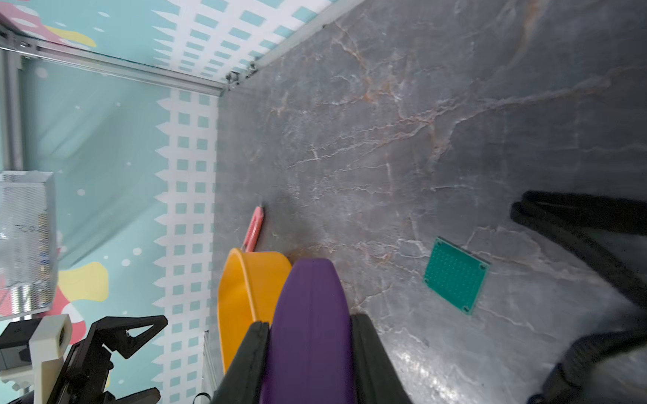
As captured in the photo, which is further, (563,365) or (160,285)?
(160,285)

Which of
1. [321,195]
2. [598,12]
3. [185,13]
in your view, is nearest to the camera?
[598,12]

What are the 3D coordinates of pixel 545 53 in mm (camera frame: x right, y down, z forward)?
(99, -62, 119)

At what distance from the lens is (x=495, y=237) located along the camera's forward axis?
13.6cm

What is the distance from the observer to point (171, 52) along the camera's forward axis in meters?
0.488

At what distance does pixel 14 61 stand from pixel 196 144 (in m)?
0.372

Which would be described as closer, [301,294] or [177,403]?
[301,294]

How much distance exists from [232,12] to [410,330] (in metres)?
0.396

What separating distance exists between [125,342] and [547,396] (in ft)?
1.490

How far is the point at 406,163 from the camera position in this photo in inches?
7.01

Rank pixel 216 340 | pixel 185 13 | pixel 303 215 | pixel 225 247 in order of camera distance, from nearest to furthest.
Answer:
pixel 303 215 < pixel 185 13 < pixel 225 247 < pixel 216 340

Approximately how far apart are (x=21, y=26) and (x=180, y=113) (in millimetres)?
307

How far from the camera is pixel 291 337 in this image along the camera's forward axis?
0.235ft

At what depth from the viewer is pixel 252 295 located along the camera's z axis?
0.819 ft

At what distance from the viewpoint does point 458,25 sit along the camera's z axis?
5.88 inches

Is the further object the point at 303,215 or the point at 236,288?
the point at 236,288

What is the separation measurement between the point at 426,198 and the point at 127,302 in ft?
2.795

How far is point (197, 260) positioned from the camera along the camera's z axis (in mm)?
767

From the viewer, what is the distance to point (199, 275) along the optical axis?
2.554ft

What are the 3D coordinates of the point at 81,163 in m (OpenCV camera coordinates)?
(-0.592, -0.086, 0.566)

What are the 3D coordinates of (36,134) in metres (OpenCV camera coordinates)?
(-0.648, -0.142, 0.514)

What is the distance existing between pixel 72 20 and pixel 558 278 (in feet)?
2.209

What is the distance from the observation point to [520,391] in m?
0.128
